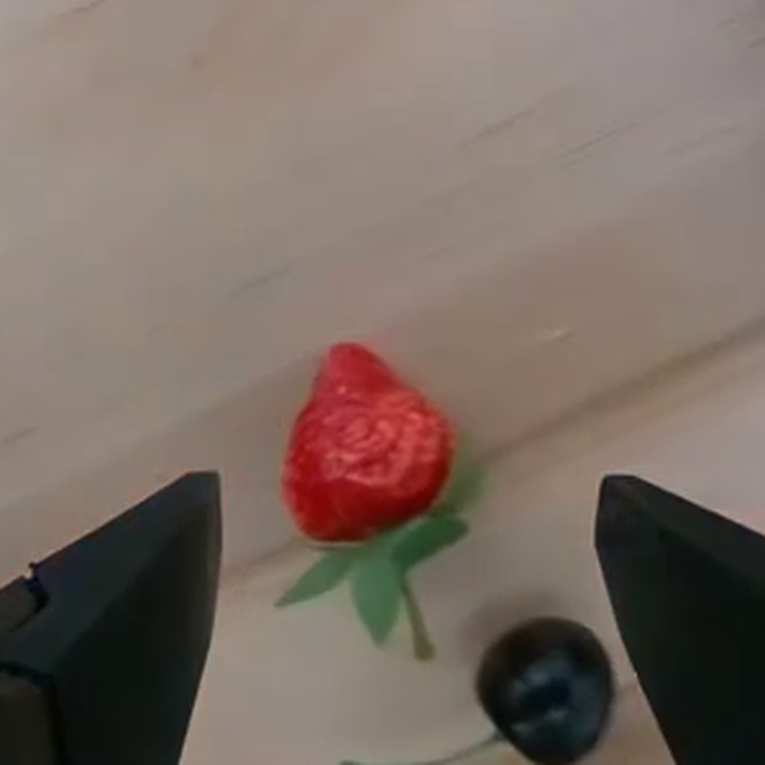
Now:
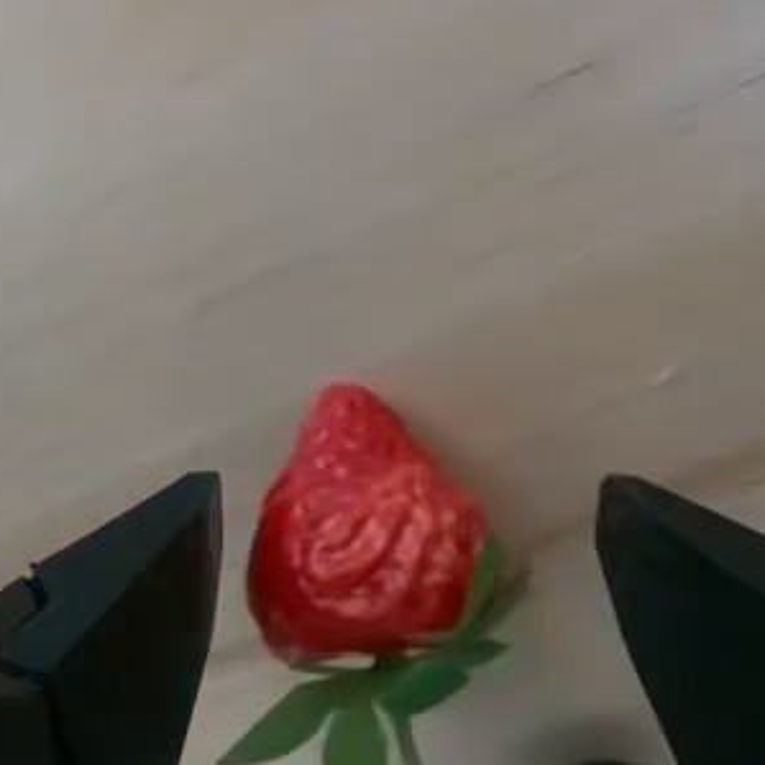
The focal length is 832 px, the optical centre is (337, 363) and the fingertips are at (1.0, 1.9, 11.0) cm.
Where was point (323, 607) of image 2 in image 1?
[351, 480]
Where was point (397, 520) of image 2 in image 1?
[399, 422]
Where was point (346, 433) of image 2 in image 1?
[355, 371]
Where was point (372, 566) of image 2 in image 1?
[385, 450]
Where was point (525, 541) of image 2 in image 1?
[479, 451]
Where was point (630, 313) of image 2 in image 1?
[536, 289]
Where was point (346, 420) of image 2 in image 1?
[354, 364]
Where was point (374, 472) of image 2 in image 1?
[380, 392]
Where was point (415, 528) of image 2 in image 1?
[413, 426]
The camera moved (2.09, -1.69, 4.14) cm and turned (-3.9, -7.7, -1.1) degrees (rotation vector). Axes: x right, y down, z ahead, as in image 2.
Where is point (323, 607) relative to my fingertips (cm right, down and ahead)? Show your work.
Same point in image 1: (351, 480)
Lens distortion: small
Without the rotation = (351, 480) rotated by (3.9, 7.7, 1.1) degrees = (462, 425)
Shift in y = 425 - 607 = -182 px
Pixels from centre = 425 - 363 = 62 px
Depth = (focal length * move down - pixels from centre * move ahead) / shift = (832 * (-1.69) - 62 * 4.14) / (-182) = (-1406.08 - 256.68) / (-182) = -1662.76 / (-182) = 9.1 cm
Right of the camera = (x - centre x) * depth / focal length = (323 - 337) * 9.1 / 832 = -0.2 cm
Down from the camera = (y - centre y) * depth / focal length = (607 - 363) * 9.1 / 832 = 2.7 cm
From the fingertips = (right, down, depth) - fingertips = (-0.2, 2.7, 9.1) - (1.0, 1.9, 11.0) = (-1.2, 0.8, -1.9) cm
Is that point where the fingertips would close? yes
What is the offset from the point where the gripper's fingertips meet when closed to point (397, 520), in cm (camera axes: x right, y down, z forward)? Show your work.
Same point in image 1: (399, 422)
Lens distortion: small
Without the rotation = (399, 422) rotated by (3.9, 7.7, 1.1) degrees = (512, 368)
Shift in y = 368 - 520 = -152 px
Pixels from centre = 368 - 363 = 5 px
Depth = (focal length * move down - pixels from centre * move ahead) / shift = (832 * (-1.69) - 5 * 4.14) / (-152) = (-1406.08 - 20.7) / (-152) = -1426.78 / (-152) = 9.4 cm
Right of the camera = (x - centre x) * depth / focal length = (397 - 337) * 9.4 / 832 = 0.7 cm
Down from the camera = (y - centre y) * depth / focal length = (520 - 363) * 9.4 / 832 = 1.8 cm
From the fingertips = (right, down, depth) - fingertips = (0.7, 1.8, 9.4) - (1.0, 1.9, 11.0) = (-0.3, -0.1, -1.6) cm
Is that point where the fingertips would close? yes
